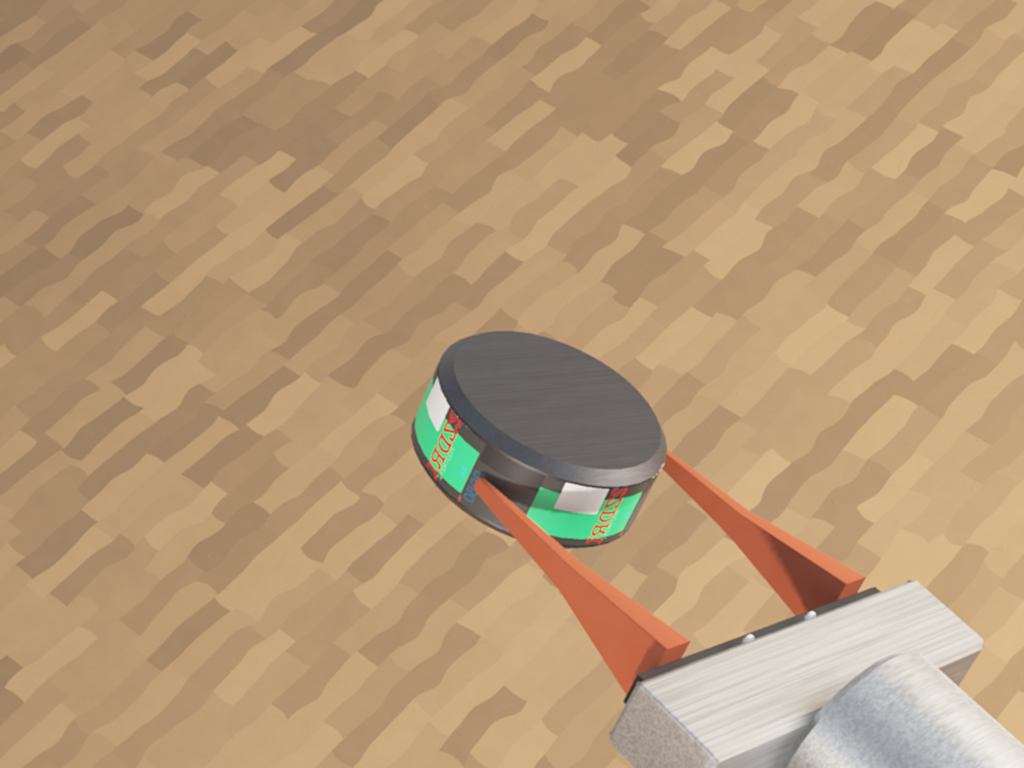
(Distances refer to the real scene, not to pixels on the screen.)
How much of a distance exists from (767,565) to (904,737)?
118 mm

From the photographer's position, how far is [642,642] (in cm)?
73.8

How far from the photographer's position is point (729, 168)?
8.694ft

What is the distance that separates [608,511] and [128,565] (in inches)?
64.43

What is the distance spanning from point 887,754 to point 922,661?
4.0cm

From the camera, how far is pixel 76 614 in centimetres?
234.6

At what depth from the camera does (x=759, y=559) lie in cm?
82.5

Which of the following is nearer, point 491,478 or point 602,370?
point 491,478

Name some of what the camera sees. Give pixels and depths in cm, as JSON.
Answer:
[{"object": "can", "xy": [539, 436], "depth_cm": 79.4}]

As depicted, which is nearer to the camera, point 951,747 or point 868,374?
point 951,747

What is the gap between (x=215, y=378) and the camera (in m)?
2.53

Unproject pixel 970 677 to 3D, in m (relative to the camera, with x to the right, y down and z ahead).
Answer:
(0.420, 0.269, 2.184)

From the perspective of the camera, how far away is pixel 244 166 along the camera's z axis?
2740mm

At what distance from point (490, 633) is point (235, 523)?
0.30 m

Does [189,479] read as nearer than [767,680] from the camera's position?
No

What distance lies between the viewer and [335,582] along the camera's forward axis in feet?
7.66

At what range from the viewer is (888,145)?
264.6 cm

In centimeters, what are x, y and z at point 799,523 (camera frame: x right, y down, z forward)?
(28.0, 13.6, 232.0)
